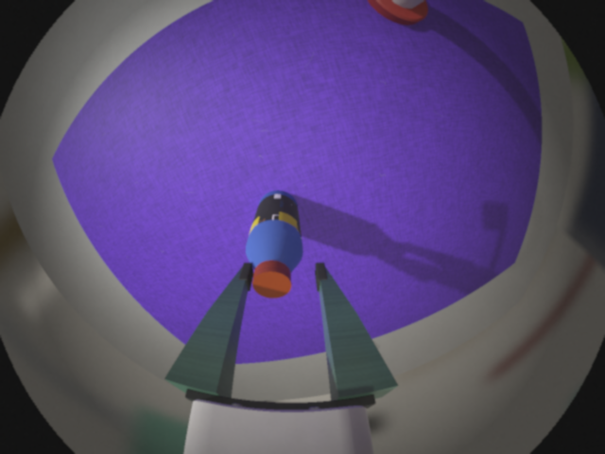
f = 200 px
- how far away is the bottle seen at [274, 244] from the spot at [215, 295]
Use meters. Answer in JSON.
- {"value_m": 0.264}
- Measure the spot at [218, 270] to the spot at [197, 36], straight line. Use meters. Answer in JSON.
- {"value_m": 0.357}
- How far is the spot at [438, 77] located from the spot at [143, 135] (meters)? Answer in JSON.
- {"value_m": 0.423}
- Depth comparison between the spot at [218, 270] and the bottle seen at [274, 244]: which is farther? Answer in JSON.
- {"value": "spot at [218, 270]"}
